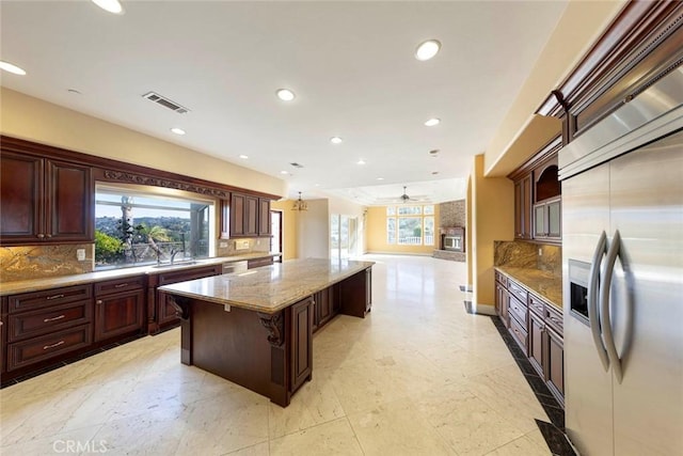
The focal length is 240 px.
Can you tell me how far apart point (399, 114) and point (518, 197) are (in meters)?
2.59

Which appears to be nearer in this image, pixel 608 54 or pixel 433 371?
pixel 608 54

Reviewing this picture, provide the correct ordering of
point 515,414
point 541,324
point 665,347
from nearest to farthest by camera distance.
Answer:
point 665,347 < point 515,414 < point 541,324

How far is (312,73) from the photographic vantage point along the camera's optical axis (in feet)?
6.62

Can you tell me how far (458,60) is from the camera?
1.85 metres

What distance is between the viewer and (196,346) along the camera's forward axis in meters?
2.52

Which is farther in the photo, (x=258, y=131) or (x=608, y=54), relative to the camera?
(x=258, y=131)

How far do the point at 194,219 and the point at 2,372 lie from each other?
3.00m

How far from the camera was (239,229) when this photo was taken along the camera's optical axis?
5.18m

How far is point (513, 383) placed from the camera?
2.26 m

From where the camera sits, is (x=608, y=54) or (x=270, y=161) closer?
(x=608, y=54)

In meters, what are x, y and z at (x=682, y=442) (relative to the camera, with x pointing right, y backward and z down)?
(1.22, -0.85, 0.76)

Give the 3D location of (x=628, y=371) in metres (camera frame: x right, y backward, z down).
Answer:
(1.32, -1.09, 0.66)

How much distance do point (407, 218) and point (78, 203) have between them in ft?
41.6

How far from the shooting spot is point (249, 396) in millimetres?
2096

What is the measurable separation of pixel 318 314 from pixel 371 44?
10.5 ft

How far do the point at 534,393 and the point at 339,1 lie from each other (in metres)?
3.36

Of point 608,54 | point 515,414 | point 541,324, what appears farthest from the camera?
point 541,324

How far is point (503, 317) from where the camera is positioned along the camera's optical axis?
3613 mm

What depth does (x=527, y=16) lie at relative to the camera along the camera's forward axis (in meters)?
1.48

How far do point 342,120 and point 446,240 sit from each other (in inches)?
422

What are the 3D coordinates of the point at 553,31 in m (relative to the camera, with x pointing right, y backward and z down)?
(1.40, -1.57, -1.30)

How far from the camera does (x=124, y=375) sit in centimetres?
238
